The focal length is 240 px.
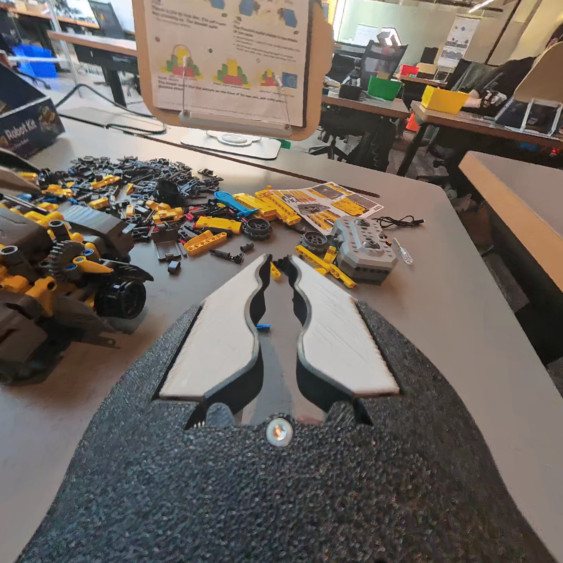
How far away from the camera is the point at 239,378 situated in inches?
2.64

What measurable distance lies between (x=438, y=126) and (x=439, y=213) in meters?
1.28

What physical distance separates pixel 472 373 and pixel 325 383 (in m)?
0.22

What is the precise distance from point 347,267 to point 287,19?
1.655 feet

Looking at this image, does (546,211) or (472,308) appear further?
(546,211)

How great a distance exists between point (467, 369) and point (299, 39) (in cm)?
60.9

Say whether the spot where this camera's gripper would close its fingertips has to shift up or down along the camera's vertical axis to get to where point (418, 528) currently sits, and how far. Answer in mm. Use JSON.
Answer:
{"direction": "down", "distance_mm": 55}

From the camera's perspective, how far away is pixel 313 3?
443 millimetres

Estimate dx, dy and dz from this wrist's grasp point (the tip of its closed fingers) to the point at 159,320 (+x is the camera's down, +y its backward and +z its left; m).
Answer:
(0.049, -0.055, 0.107)

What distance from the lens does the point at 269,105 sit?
0.47 m

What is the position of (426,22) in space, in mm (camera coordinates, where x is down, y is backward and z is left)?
(-4854, -4426, -2717)

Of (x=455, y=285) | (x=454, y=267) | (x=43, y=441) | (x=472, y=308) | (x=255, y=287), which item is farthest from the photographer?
(x=454, y=267)

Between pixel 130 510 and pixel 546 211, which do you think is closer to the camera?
pixel 130 510

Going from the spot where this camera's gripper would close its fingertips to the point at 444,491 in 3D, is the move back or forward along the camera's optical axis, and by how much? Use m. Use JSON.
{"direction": "back", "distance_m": 0.109}

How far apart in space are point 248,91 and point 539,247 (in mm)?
520

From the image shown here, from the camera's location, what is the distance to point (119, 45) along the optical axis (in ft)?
5.09

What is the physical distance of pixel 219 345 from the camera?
77mm

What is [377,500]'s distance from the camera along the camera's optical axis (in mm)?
42

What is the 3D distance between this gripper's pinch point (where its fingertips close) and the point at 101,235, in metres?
0.16

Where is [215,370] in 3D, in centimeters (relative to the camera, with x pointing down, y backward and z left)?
(2.6, -6.9, 1.9)

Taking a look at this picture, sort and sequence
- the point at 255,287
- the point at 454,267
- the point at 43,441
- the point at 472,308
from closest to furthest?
the point at 255,287, the point at 43,441, the point at 472,308, the point at 454,267

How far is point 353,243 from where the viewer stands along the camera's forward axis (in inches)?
10.94

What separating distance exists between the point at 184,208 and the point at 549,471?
0.44m

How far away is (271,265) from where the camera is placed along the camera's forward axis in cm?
26.9

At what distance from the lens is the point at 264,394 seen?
176 millimetres

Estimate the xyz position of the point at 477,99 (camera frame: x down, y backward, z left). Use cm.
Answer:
(-123.5, -160.4, -133.1)

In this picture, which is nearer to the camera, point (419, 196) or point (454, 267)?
point (454, 267)
